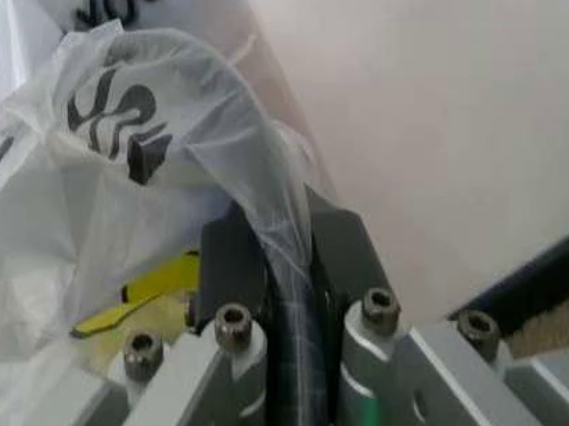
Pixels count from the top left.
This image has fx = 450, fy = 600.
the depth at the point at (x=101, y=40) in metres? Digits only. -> 0.144
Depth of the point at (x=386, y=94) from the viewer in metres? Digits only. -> 0.410
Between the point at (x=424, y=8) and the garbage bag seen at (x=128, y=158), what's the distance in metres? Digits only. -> 0.326
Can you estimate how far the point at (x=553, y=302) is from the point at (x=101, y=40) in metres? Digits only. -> 0.491
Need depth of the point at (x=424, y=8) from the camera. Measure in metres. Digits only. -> 0.387
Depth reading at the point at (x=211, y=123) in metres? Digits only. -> 0.116
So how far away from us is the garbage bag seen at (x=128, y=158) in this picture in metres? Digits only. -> 0.125
